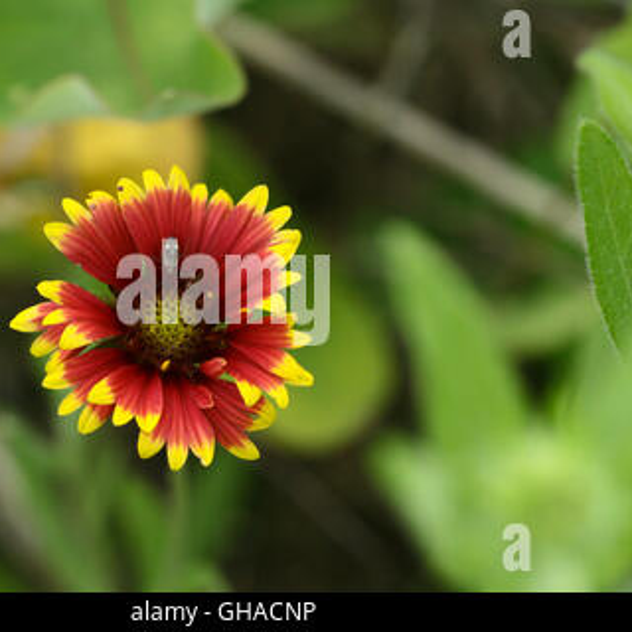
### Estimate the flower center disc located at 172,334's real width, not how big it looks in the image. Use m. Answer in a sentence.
The breadth of the flower center disc located at 172,334 is about 0.014 metres.

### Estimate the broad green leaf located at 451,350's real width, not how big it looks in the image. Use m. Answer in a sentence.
The breadth of the broad green leaf located at 451,350 is about 0.019 metres.

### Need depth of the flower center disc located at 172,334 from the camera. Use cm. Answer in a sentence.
Measured from the camera, the flower center disc located at 172,334 is 32.2 centimetres away.

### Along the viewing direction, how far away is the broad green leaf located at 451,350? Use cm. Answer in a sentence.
The broad green leaf located at 451,350 is at a depth of 36.4 centimetres.

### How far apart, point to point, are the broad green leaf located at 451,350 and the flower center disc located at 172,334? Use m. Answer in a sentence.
The actual distance between the broad green leaf located at 451,350 and the flower center disc located at 172,334 is close to 0.074 metres.

